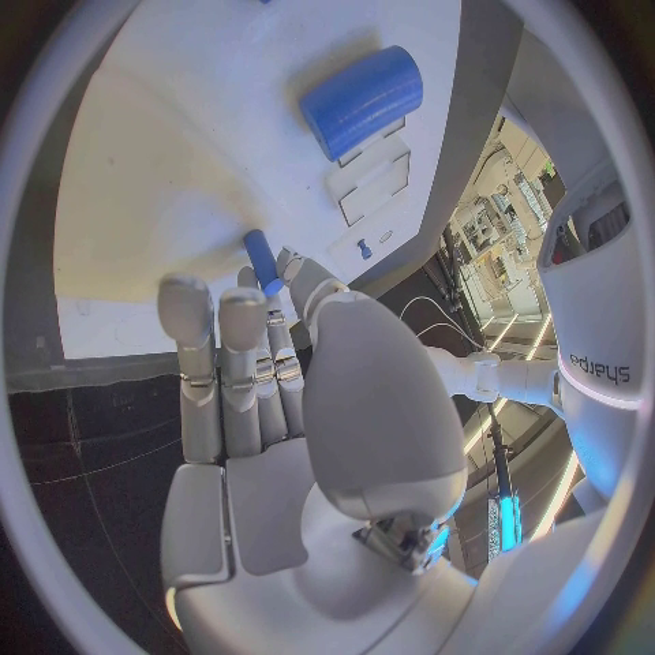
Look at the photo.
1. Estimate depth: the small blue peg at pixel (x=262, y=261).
Maybe 11.9 cm.
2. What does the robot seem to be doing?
Picking up a blue cylinder
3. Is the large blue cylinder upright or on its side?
It is lying on its side.
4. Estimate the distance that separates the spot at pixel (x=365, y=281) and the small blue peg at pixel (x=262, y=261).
~32.2 cm
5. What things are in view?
Robot hand, blue cylinders, small blue piece, white table, robot body
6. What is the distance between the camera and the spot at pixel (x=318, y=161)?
I'd say 11.0 cm.
